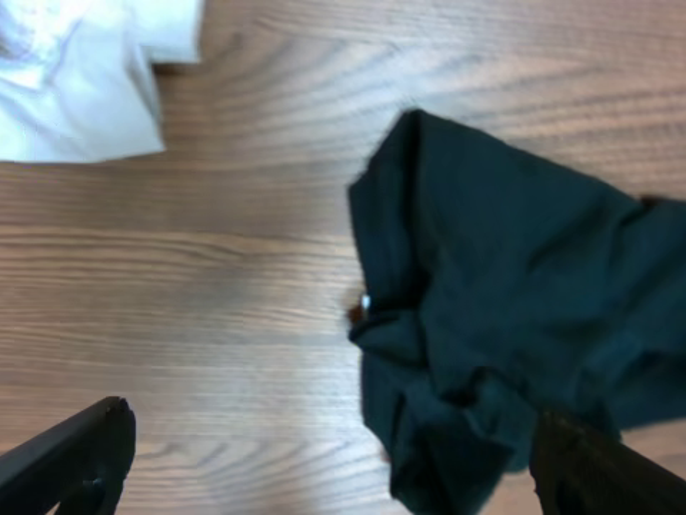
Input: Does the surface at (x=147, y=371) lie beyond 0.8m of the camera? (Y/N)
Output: N
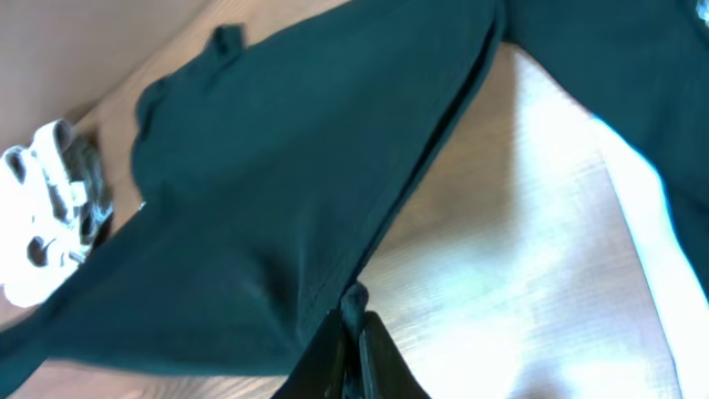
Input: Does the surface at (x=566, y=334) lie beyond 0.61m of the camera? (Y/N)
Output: N
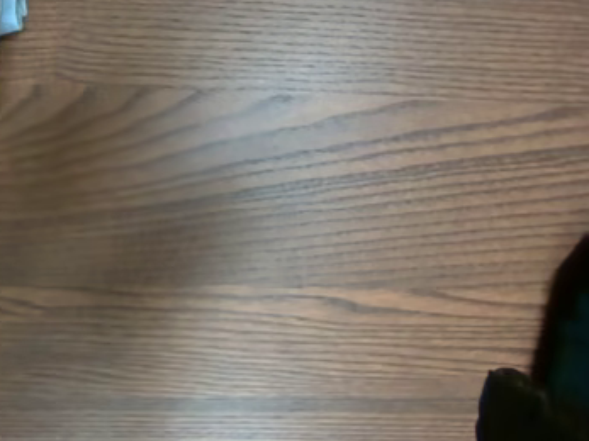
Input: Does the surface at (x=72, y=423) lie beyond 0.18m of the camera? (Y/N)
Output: Y
